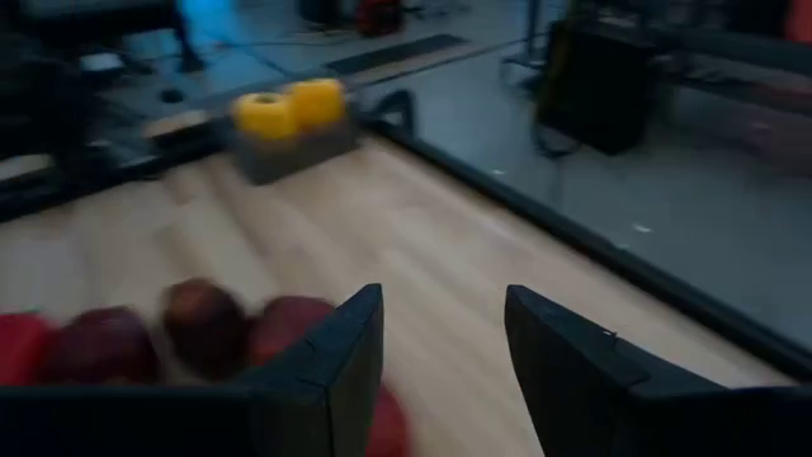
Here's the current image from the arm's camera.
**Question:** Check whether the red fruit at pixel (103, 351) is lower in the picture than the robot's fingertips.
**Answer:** Yes.

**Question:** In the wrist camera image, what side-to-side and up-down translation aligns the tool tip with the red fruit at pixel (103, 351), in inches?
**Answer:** 8.3 left / 4.4 down

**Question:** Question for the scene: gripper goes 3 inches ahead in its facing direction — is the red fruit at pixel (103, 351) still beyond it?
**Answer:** Yes.

